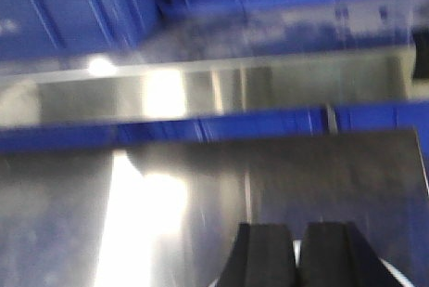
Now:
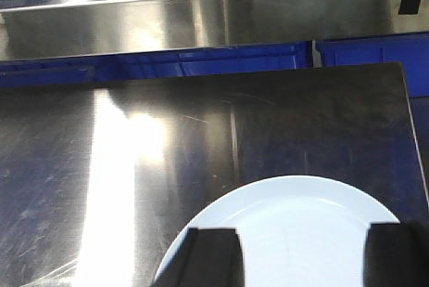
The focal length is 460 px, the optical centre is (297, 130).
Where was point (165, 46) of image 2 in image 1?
[186, 111]
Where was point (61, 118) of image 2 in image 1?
[83, 179]
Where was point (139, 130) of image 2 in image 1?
[158, 192]
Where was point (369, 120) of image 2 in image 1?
[385, 185]
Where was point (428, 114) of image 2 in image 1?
out of view
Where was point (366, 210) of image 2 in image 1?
hidden
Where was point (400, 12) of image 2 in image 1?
[414, 80]
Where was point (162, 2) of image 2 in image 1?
[186, 70]
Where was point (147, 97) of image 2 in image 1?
[167, 159]
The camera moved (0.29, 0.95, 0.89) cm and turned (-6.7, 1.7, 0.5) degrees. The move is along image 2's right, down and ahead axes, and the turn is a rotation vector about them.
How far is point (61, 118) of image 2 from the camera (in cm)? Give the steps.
In image 1: (83, 179)
Lens distortion: small
Without the rotation = (83, 179) rotated by (6.7, -1.7, -0.5) degrees = (68, 127)
Disparity in y = 127 - 118 = 9 px, too small to triangulate
Depth ≈ 48.7 cm
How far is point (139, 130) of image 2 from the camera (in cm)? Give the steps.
In image 1: (158, 192)
Lens distortion: small
Without the rotation = (158, 192) rotated by (6.7, -1.7, -0.5) degrees = (145, 139)
Disparity in y = 139 - 130 = 9 px, too small to triangulate
Depth ≈ 46.0 cm
